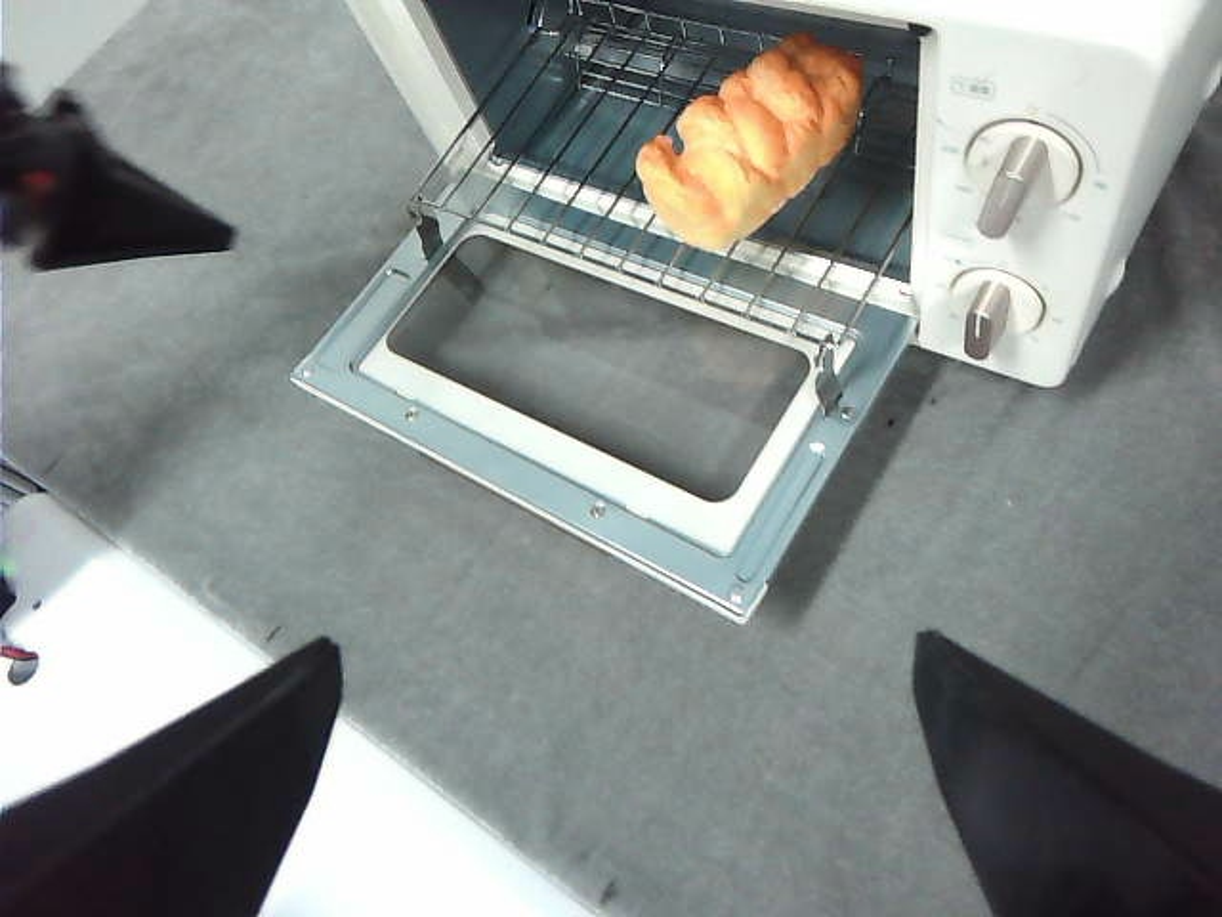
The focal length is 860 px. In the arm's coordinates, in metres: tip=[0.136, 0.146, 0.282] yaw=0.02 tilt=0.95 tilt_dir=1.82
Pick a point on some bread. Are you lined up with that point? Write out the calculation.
Bread: at (757, 138)
Going straight down, the gripper lands at: (826, 863)
Gap right in the image ≈ 0.014 m (measured in the arm's xy plane; from this camera angle, the point appears left of the landing spot)
Gap up in the image ≈ 0.261 m
Image right, in the arm's axes = (cos(yaw), sin(yaw)) = (cos(0.02), sin(0.02)) = (1.000, 0.020)
Image up, in the arm's axes = (-sin(yaw), cos(yaw)) = (-0.020, 1.000)
Move = gap right · image right + gap up · image up = 0.014 · (1.000, 0.020) + 0.261 · (-0.020, 1.000) = (0.009, 0.261) m
Goal = tip + move = (0.136, 0.146) + (0.009, 0.261) = (0.145, 0.407) m
Length of the move = √(0.009² + 0.261²) = 0.261 m
Lined up (within 0.02 m)? 0.261 ≥ 0.02, so no
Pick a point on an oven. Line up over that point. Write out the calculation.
Oven: at (659, 392)
Going straight down, the gripper lands at: (826, 863)
Gap right in the image ≈ -0.061 m
Gap up in the image ≈ 0.232 m
Image right, in the arm's axes = (cos(yaw), sin(yaw)) = (cos(0.02), sin(0.02)) = (1.000, 0.020)
Image up, in the arm's axes = (-sin(yaw), cos(yaw)) = (-0.020, 1.000)
Move = gap right · image right + gap up · image up = -0.061 · (1.000, 0.020) + 0.232 · (-0.020, 1.000) = (-0.066, 0.231) m
Goal = tip + move = (0.136, 0.146) + (-0.066, 0.231) = (0.070, 0.377) m
Length of the move = √((-0.066)² + 0.231²) = 0.240 m
Lined up already (within 0.02 m)? 0.240 ≥ 0.02, so no
